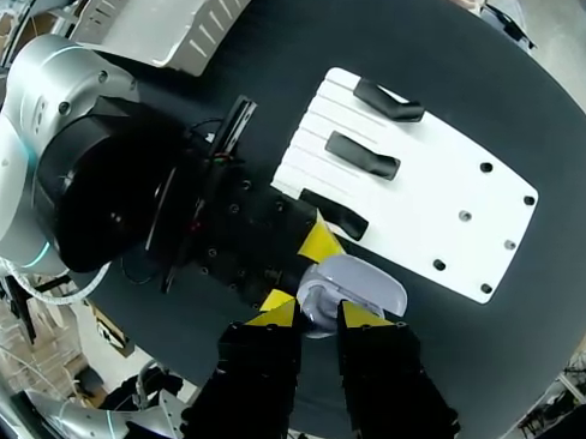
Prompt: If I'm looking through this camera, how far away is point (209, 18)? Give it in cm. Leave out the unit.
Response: 20.4

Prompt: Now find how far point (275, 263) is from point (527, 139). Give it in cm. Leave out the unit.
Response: 32.9

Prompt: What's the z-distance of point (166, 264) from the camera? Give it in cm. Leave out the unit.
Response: 14.1

